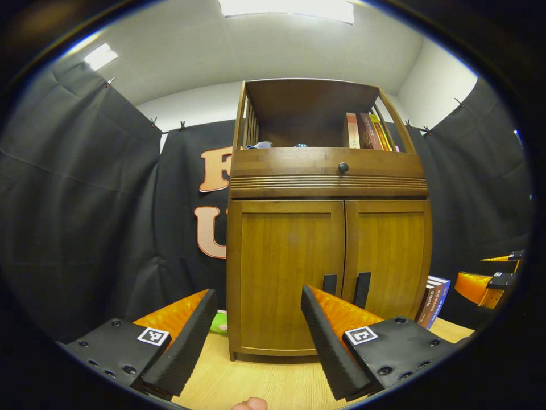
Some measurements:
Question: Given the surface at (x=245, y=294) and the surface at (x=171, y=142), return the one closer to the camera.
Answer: The surface at (x=245, y=294).

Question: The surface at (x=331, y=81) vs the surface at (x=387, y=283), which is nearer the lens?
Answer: The surface at (x=387, y=283).

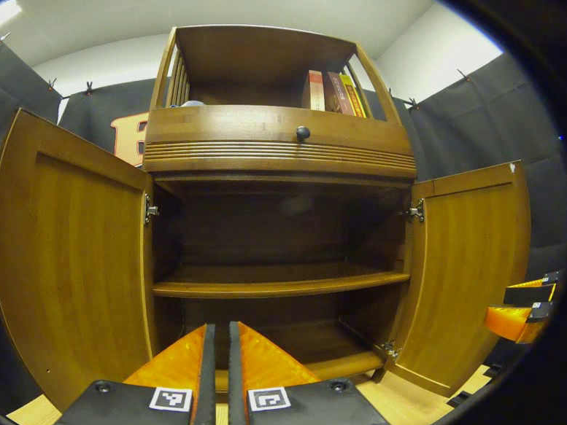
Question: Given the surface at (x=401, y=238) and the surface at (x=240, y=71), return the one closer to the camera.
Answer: The surface at (x=401, y=238).

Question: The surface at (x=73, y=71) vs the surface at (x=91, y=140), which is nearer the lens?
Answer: The surface at (x=91, y=140).

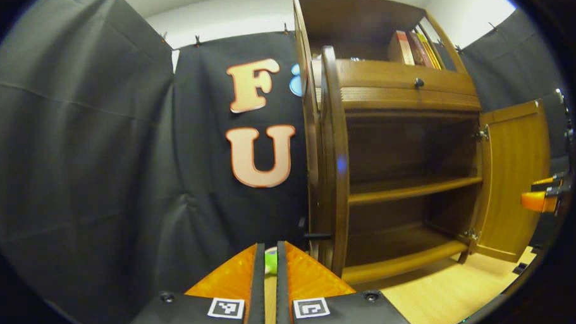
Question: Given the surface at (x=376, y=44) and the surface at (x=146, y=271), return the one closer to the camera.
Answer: The surface at (x=146, y=271).

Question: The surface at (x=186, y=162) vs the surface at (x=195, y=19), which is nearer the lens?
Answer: The surface at (x=186, y=162).

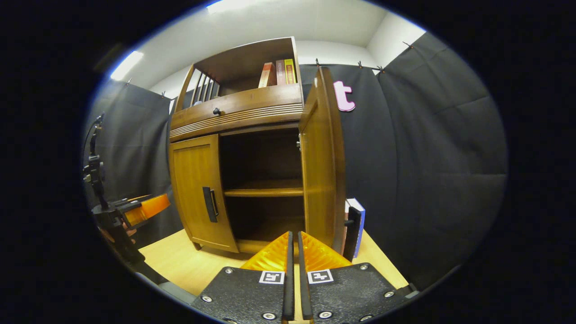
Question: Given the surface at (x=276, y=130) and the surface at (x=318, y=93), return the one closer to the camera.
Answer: The surface at (x=318, y=93).

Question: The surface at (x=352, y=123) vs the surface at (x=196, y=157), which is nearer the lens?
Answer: The surface at (x=196, y=157).

